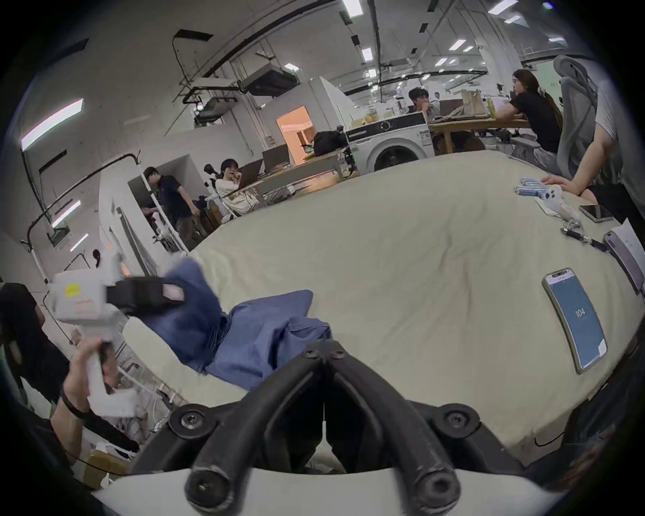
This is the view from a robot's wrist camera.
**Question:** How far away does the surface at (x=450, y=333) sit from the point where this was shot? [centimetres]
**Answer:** about 17.8 cm

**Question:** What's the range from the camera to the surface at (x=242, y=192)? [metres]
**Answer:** about 1.378 m

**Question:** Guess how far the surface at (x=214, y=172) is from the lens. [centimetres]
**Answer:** about 329.7 cm

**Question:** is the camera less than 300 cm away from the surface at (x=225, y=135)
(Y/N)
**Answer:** N

